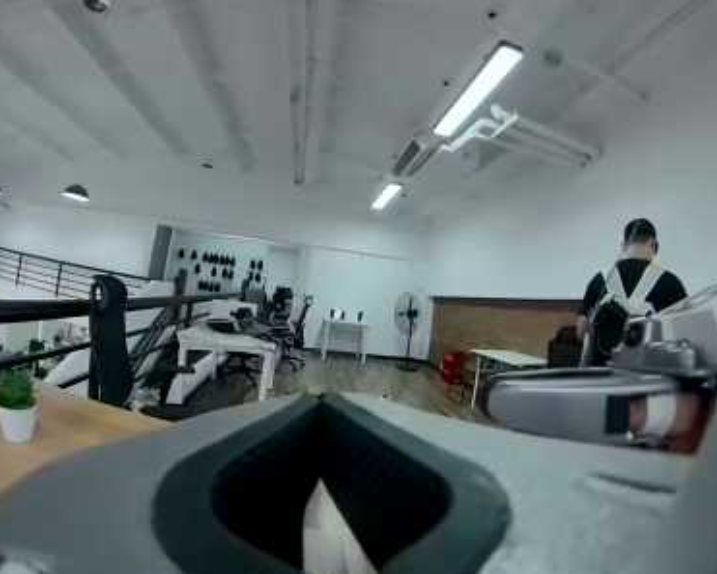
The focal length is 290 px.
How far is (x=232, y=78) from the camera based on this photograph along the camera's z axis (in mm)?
2833

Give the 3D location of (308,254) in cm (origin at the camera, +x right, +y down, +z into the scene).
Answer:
(-102.7, -67.2, 590.2)

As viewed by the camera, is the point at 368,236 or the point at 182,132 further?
the point at 368,236

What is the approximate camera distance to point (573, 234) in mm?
2862

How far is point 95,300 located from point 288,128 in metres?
3.900

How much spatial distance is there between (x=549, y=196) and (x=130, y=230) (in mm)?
7298

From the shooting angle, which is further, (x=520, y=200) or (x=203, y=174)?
(x=203, y=174)

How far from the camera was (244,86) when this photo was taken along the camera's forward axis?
2.993 m

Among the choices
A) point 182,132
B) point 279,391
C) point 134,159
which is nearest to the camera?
point 279,391

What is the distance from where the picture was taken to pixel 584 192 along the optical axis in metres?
2.671

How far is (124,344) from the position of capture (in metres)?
1.269

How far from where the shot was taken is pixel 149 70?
2.543 metres

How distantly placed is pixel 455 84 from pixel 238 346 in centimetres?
312.8

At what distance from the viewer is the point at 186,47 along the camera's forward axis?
2077 millimetres

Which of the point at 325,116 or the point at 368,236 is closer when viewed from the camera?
the point at 325,116

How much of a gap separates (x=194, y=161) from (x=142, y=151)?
1.251m

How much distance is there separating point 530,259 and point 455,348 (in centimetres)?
222.9

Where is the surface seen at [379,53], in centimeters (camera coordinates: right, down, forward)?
(26.2, -217.7, 226.0)

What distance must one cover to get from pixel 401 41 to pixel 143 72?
3258mm

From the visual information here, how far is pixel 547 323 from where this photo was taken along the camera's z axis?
3.220 m

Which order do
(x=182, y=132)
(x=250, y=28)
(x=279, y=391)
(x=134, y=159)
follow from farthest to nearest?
1. (x=134, y=159)
2. (x=182, y=132)
3. (x=279, y=391)
4. (x=250, y=28)

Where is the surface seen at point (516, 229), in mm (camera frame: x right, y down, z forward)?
(2175, -747, 3769)

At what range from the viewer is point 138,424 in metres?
0.716
